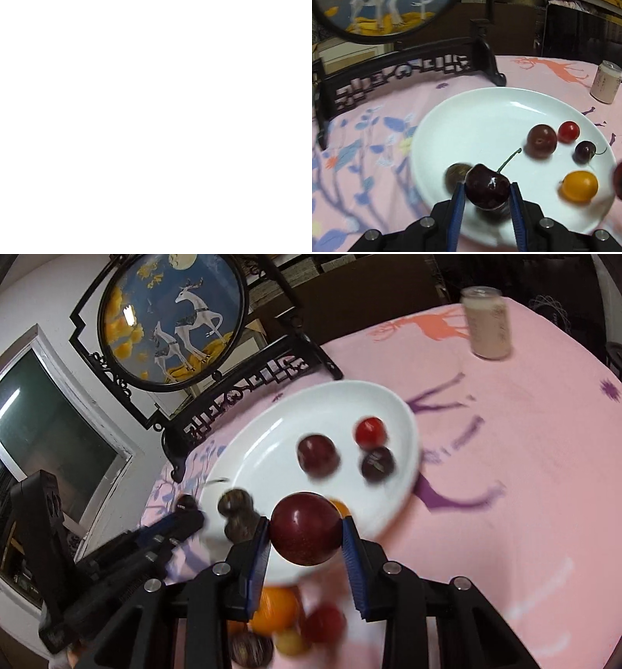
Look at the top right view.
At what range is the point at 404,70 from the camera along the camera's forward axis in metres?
0.349

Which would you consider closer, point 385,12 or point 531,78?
point 385,12

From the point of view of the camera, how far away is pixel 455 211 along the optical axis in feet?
0.300

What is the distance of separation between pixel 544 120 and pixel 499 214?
17.9cm

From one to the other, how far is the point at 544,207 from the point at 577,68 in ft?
1.631

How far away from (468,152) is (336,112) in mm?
287

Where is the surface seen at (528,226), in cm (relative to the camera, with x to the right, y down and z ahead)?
(2.7, 4.5, 7.2)

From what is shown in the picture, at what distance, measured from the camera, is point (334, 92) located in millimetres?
290

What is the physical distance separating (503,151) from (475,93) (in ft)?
0.354

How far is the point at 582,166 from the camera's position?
209mm

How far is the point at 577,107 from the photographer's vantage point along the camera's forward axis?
12.73 inches

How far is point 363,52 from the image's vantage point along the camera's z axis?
932 millimetres

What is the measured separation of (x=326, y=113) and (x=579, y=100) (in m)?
0.518

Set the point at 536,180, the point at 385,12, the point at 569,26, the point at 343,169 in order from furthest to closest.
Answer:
1. the point at 569,26
2. the point at 385,12
3. the point at 343,169
4. the point at 536,180

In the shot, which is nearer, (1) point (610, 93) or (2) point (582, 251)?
(2) point (582, 251)

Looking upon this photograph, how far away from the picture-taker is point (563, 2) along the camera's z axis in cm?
87.4

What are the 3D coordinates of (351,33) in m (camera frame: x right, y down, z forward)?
(-0.199, -0.159, 0.245)

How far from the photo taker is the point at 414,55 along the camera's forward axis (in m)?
0.335

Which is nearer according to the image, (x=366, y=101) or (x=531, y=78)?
(x=366, y=101)

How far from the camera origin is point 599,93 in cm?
34.5

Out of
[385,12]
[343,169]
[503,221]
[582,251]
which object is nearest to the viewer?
[582,251]

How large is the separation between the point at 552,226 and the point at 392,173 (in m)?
0.199

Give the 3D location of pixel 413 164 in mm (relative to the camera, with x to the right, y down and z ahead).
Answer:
(-55, 38, 183)
